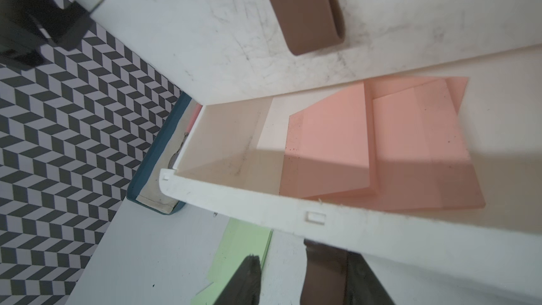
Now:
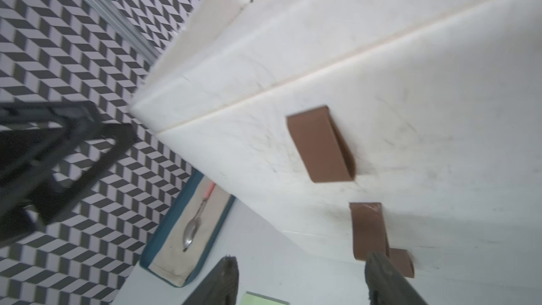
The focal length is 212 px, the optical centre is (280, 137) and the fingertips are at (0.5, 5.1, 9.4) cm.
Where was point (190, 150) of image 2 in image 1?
[140, 37]
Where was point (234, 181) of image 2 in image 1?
[203, 84]
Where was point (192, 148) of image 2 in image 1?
[143, 33]
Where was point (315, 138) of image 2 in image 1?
out of view
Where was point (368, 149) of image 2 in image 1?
out of view
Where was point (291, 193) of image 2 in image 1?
[271, 92]
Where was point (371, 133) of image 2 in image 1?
out of view
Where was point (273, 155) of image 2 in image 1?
[242, 27]
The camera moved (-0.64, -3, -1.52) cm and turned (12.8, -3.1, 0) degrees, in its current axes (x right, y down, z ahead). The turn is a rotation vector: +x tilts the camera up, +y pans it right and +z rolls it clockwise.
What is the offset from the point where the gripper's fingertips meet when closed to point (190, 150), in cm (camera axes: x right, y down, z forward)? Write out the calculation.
Same point in image 1: (140, 37)
Lens distortion: small, but non-square pixels can throw off triangulation
Estimated depth ~ 14.4 cm
Right of the camera = (x - centre x) * depth / focal length = (190 - 280) * 14.4 / 212 = -6.1 cm
Down from the camera = (y - centre y) * depth / focal length = (150 - 137) * 14.4 / 212 = 0.9 cm
Offset = (right, down, depth) - fingertips = (-6.1, 0.9, 14.4) - (0.5, 5.1, 9.4) = (-6.6, -4.2, 5.0) cm
Between the fingers? no
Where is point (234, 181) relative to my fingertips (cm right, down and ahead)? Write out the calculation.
Same point in image 1: (203, 84)
Lens distortion: small, but non-square pixels can throw off triangulation
Estimated depth ~ 15.8 cm
Right of the camera ~ -3.4 cm
Down from the camera ~ 3.1 cm
Offset = (right, down, depth) - fingertips = (-3.4, 3.1, 15.8) - (0.5, 5.1, 9.4) = (-3.9, -2.0, 6.4) cm
Between the fingers? no
